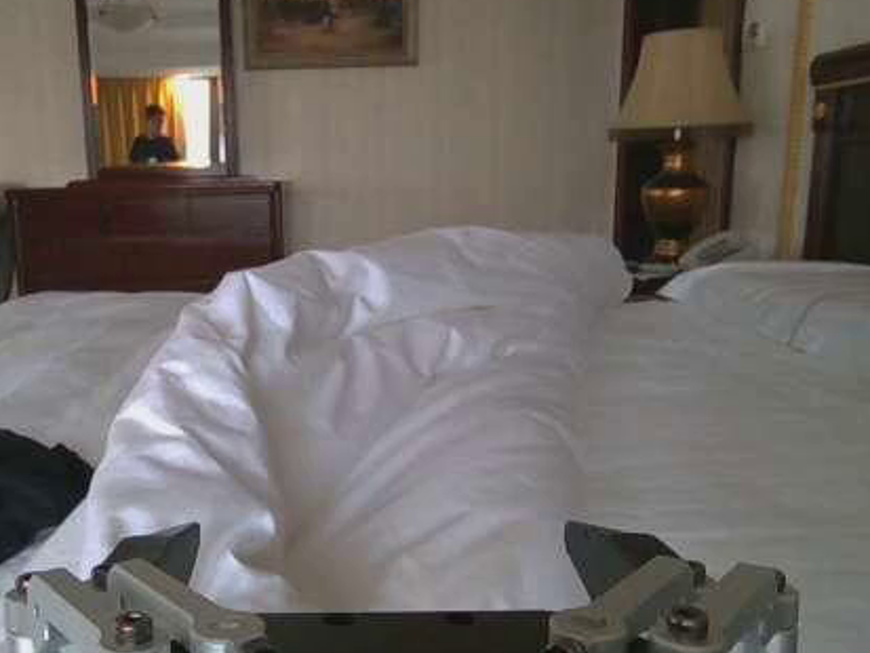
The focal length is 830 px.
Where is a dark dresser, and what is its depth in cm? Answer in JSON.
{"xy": [135, 232], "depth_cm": 347.9}
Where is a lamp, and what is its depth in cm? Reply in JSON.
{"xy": [683, 91], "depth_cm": 247.5}
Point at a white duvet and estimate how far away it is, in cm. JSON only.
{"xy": [357, 413], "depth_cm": 71.0}
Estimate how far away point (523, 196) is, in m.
3.868
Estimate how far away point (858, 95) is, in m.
1.990
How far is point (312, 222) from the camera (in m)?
3.902
